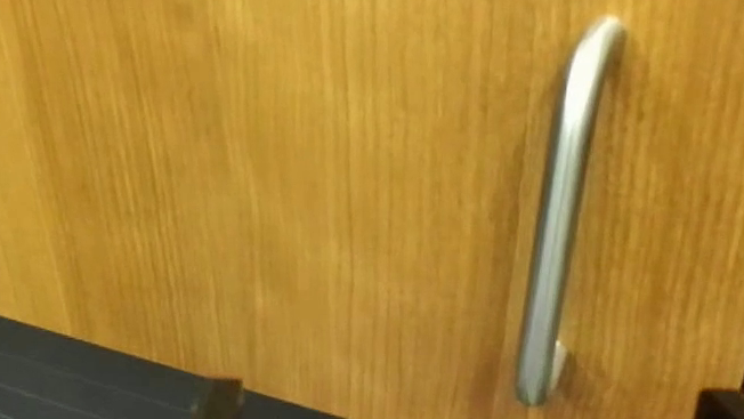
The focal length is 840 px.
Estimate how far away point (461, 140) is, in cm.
22.7
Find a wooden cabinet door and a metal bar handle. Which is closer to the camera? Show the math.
Wooden cabinet door: pixel (273, 146), depth: about 25.7 cm
Metal bar handle: pixel (558, 215), depth: about 19.1 cm
Compare the depths: 19.1 < 25.7
Closer to the camera: metal bar handle
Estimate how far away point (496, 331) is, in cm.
25.4
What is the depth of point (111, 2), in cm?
25.8
